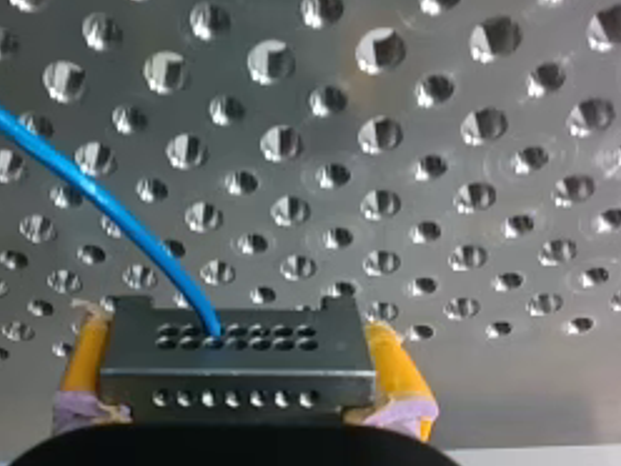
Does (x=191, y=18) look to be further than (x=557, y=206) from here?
No

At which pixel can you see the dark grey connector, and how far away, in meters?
[234,374], 0.110 meters

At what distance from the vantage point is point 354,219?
0.568 ft

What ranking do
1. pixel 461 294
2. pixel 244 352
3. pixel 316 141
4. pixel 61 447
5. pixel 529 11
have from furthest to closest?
pixel 461 294 → pixel 316 141 → pixel 529 11 → pixel 244 352 → pixel 61 447

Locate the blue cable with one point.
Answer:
(16, 131)

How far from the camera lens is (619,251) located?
183mm

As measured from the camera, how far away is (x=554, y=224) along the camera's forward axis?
0.18 metres

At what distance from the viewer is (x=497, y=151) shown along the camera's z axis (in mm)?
160

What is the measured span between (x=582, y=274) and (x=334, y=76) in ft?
0.28

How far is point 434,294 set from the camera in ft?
0.64

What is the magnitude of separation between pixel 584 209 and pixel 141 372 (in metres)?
0.11

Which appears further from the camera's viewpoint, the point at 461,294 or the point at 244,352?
the point at 461,294

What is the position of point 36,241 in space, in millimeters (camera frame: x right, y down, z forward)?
(-66, 2, 176)

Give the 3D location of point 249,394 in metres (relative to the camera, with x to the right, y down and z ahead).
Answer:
(-0.009, 0.024, 0.111)

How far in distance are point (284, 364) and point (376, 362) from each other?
0.02 metres

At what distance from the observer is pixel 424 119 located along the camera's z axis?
152 millimetres

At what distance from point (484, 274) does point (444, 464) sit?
0.11 metres

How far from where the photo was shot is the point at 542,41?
14.0 centimetres

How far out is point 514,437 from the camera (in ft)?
0.82

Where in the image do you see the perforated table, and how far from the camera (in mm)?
(469, 98), 149 mm
